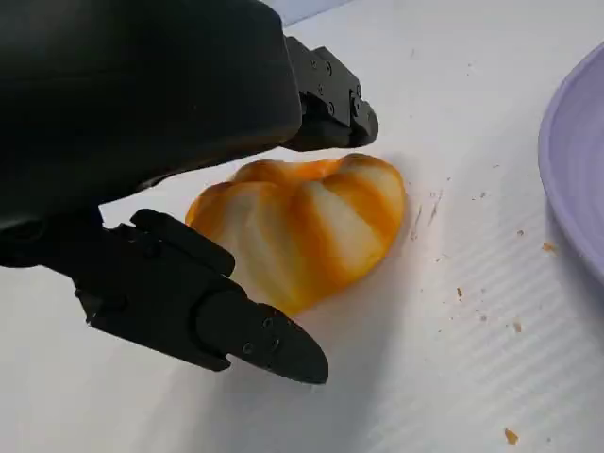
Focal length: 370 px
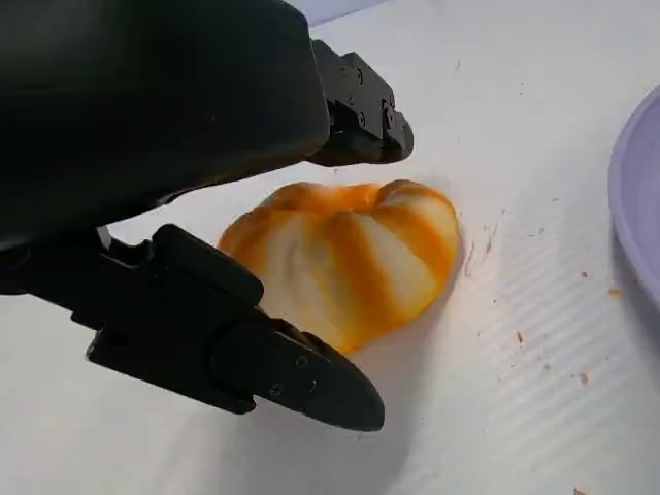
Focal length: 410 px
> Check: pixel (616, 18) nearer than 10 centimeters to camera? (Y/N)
N.
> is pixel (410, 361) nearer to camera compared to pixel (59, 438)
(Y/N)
Y.
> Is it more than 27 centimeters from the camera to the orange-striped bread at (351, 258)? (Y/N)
N.
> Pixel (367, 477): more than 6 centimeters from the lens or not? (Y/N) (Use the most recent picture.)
Y.
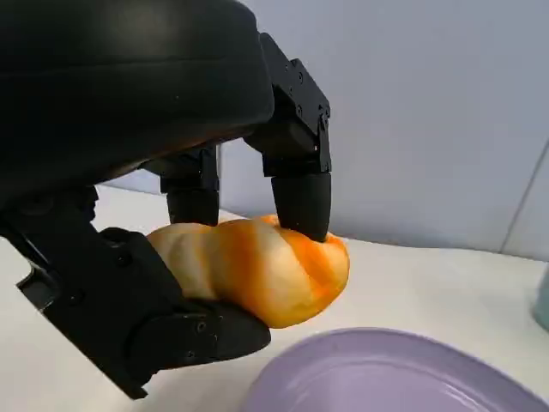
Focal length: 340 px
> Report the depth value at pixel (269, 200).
Roughly 48.7 centimeters.
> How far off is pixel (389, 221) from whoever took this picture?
Roughly 46.4 centimeters.
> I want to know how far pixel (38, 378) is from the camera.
Roughly 21.9 centimeters.
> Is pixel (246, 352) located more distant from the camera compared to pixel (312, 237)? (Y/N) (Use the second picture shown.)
N.
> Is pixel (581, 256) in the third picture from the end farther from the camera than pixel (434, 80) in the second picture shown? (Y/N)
N.
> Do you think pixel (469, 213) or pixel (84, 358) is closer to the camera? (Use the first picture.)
Pixel (469, 213).
